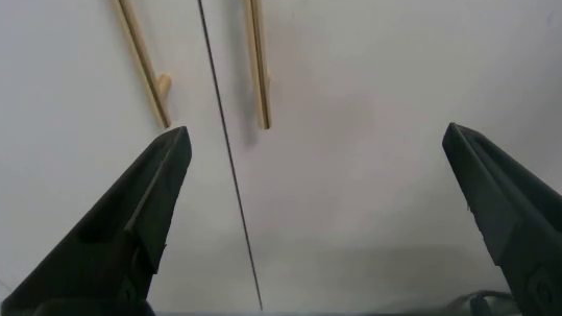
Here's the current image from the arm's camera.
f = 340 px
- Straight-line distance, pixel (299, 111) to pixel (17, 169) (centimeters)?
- about 31 centimeters
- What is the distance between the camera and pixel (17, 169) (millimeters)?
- about 368 millimeters
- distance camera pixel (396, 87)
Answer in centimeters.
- about 29 centimeters
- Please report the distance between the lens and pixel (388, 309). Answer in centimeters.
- about 66 centimeters
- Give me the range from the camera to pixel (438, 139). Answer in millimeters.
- about 328 millimeters
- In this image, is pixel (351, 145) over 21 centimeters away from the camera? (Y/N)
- Y
